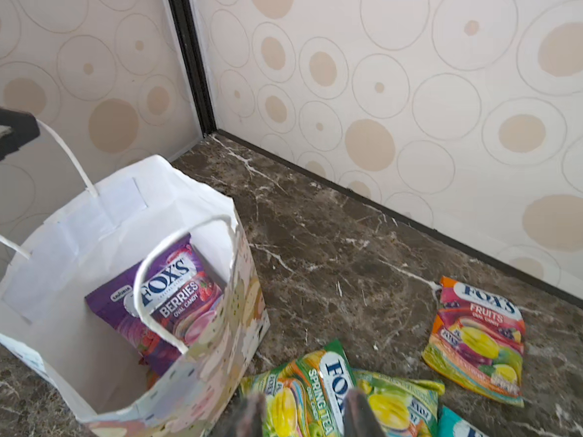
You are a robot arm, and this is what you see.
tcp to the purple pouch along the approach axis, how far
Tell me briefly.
25.9 centimeters or so.
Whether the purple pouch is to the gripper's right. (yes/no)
no
